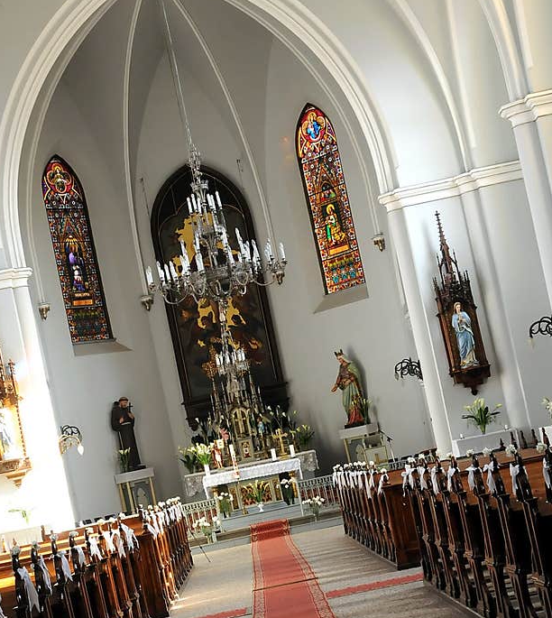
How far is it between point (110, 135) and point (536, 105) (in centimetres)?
1224

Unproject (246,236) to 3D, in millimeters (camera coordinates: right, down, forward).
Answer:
(-639, -1564, 23508)

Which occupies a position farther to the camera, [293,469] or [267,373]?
[267,373]

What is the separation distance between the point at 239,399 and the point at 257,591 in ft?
36.1

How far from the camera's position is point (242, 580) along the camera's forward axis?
38.3ft

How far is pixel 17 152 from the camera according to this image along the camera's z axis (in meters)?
17.5

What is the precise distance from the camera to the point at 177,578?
41.2 ft

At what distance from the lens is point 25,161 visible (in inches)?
801

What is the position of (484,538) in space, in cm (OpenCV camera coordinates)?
(122, 134, 634)

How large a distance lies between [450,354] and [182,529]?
4.92 m

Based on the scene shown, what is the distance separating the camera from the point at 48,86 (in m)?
19.4

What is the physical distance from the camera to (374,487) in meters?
11.4

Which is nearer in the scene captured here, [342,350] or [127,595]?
[127,595]

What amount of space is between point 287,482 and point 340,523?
180cm

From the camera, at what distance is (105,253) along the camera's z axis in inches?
922

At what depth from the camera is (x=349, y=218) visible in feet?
72.8

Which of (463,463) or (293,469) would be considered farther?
(293,469)

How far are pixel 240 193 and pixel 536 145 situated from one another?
11212 mm

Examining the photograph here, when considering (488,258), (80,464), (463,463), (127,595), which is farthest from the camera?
(80,464)

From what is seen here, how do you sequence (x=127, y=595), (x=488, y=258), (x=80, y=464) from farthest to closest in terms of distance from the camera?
(x=80, y=464) → (x=488, y=258) → (x=127, y=595)

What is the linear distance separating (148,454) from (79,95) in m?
7.69

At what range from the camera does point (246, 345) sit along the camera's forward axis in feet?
77.9

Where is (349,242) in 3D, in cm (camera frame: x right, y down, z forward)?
(150, -136, 2228)
